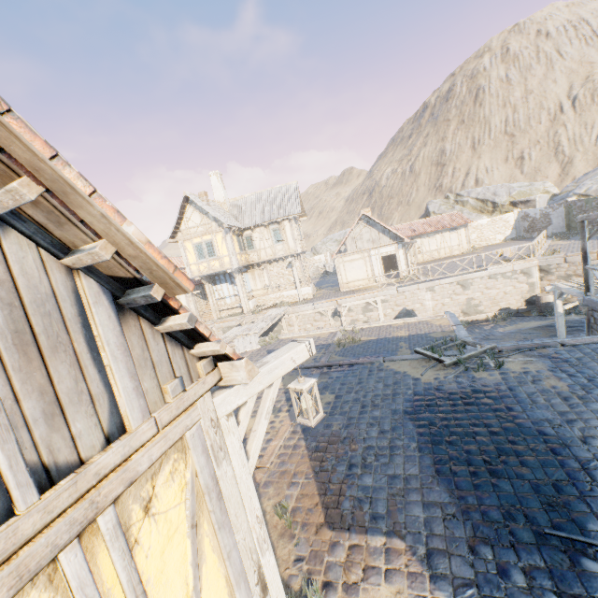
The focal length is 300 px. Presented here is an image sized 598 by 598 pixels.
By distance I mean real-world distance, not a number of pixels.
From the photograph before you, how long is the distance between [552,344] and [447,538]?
674 cm

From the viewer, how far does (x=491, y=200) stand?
121 ft

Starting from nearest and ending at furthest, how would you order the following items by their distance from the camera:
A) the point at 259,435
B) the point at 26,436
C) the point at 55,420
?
the point at 26,436 < the point at 55,420 < the point at 259,435

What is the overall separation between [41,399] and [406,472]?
17.4ft

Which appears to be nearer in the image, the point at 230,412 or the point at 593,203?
the point at 230,412

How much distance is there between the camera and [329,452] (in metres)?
5.95

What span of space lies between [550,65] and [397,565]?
94673mm

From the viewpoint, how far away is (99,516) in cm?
157

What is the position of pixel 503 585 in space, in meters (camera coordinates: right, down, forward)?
(2.21, 3.10, 3.23)

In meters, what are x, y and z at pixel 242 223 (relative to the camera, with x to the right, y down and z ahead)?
(-4.75, -6.32, 25.14)

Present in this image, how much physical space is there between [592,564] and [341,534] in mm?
2793

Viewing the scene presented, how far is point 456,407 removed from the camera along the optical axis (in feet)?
21.1

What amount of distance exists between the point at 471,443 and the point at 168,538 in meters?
5.27

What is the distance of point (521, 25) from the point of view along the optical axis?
74.5 meters

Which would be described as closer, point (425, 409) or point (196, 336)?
point (196, 336)

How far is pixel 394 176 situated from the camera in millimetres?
79812

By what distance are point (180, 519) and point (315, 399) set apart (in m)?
6.35

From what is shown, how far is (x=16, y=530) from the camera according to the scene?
1.27 meters

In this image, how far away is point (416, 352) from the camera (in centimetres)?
948

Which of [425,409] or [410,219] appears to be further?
[410,219]

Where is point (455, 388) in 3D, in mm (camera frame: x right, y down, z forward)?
(3748, 2137, 7160)

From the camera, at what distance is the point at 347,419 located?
6938 millimetres

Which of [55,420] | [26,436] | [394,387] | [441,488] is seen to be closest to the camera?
[26,436]
